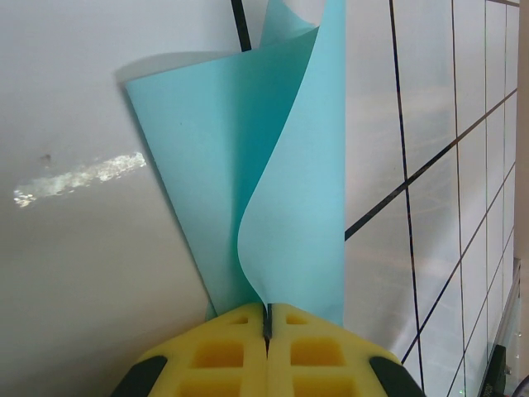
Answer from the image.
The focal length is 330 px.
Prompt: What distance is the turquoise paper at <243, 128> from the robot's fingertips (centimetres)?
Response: Around 5.4 cm to the turquoise paper at <243, 128>.

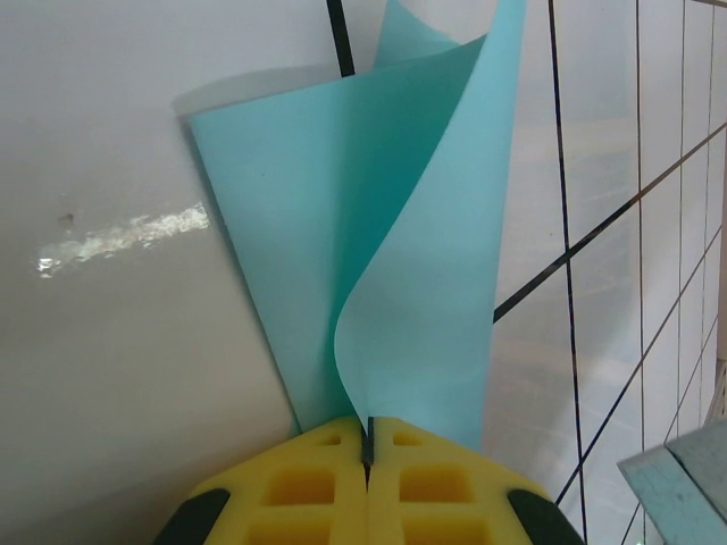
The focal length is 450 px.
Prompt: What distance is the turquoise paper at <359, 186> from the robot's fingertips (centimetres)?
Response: Around 5.2 cm to the turquoise paper at <359, 186>.

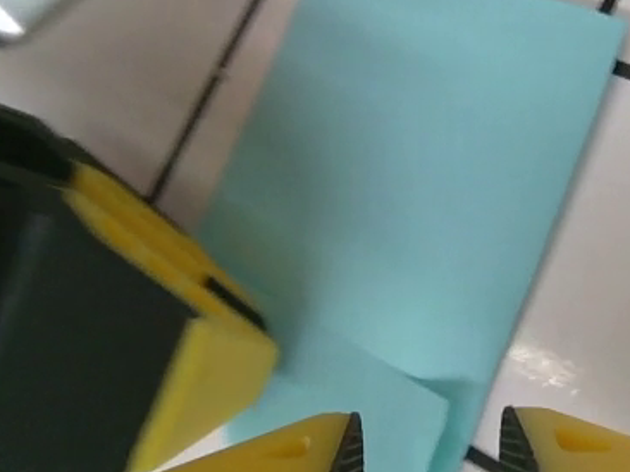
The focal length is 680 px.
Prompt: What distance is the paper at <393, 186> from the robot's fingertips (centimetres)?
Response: Around 9.5 cm to the paper at <393, 186>.

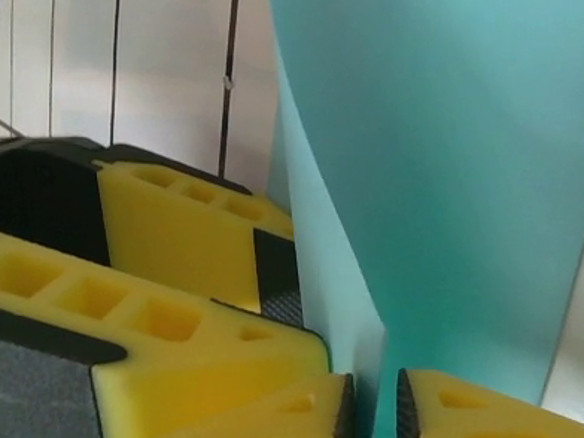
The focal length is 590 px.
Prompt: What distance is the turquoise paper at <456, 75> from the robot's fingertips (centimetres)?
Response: Around 6.2 cm to the turquoise paper at <456, 75>.

